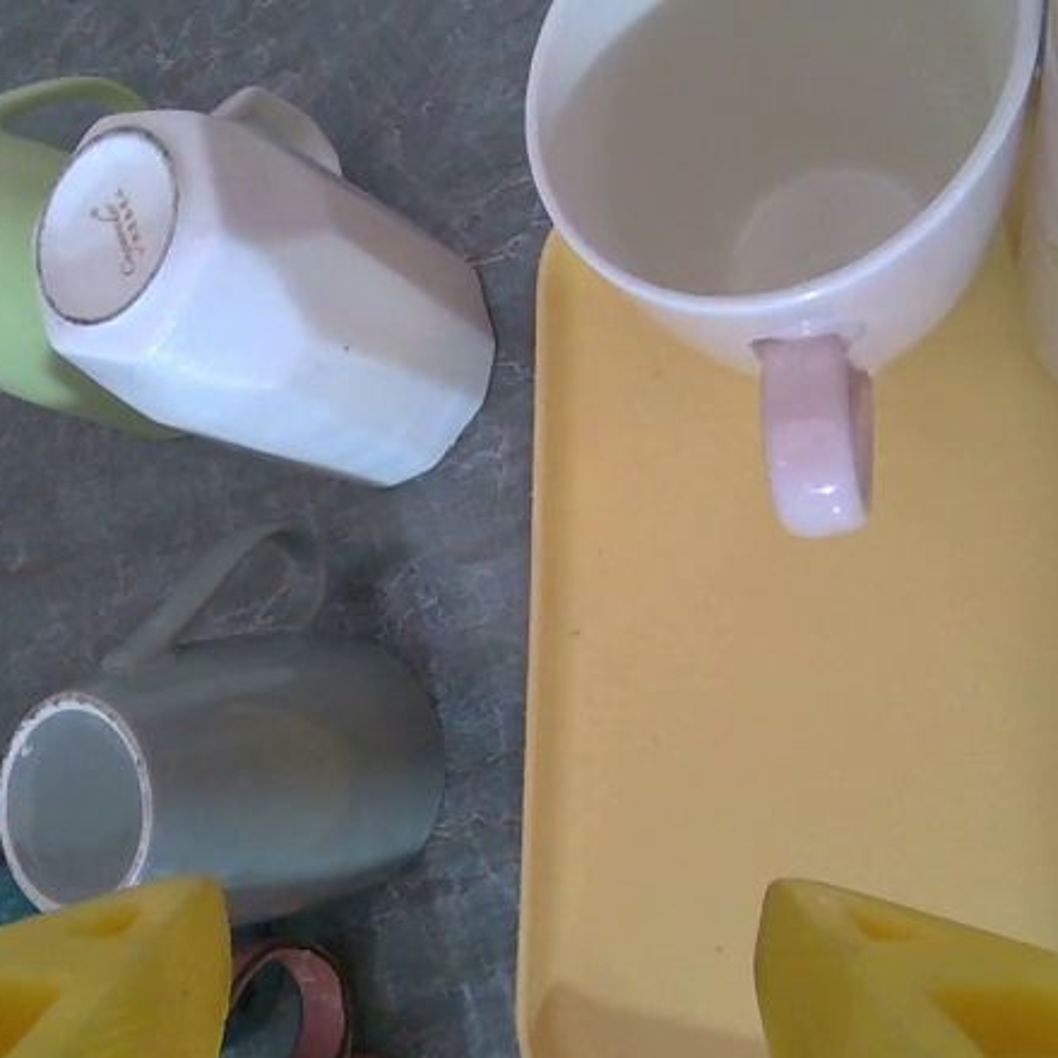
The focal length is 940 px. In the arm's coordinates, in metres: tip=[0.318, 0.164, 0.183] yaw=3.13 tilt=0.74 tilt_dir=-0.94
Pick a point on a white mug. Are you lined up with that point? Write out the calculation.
White mug: pixel (280, 301)
Where the gripper would land if lowered vertically: (809, 775)
Offset right in the picture ≈ -0.094 m
Offset up in the picture ≈ 0.110 m
Picture right, in the arm's axes = (cos(yaw), sin(yaw)) = (cos(3.13), sin(3.13)) = (-1.000, 0.012)
Picture up, in the arm's axes = (-sin(yaw), cos(yaw)) = (-0.012, -1.000)
Move = offset right × picture right + offset up × picture up = -0.094 × (-1.000, 0.012) + 0.110 × (-0.012, -1.000) = (0.093, -0.111) m
Goal = tip + move = (0.318, 0.164) + (0.093, -0.111) = (0.411, 0.053) m
Length of the move = √(0.093² + (-0.111)²) = 0.145 m
Lined up (within 0.02 m)? 0.145 ≥ 0.02, so no
